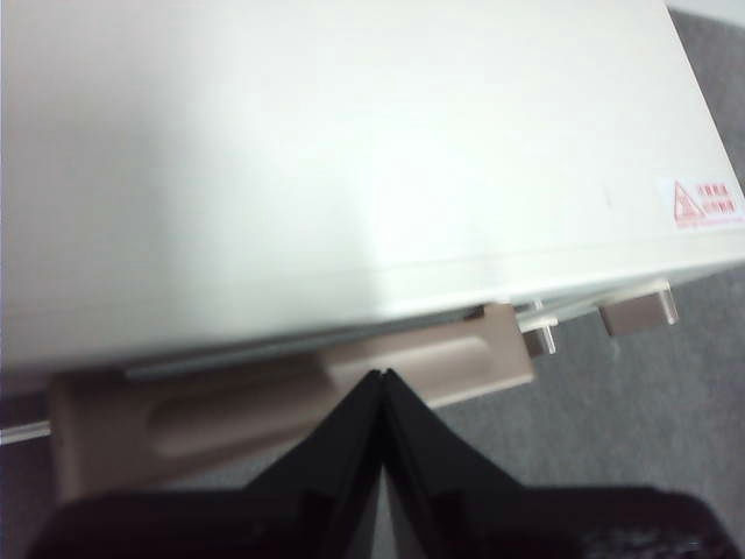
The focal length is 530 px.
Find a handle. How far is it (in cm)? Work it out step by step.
Position in the image: (304, 390)
Opposite edges: (52, 441), (529, 360)
Apparent size = sqrt((529 - 52)**2 + (441 - 360)**2) = 484 px
Physical size ~ 13.7 cm
Depth = focal length * physical size / apparent size = 530 * 13.7 / 484 = 15.0 cm
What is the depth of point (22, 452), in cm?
26.6
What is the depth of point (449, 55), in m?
0.19
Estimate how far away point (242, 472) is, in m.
0.30
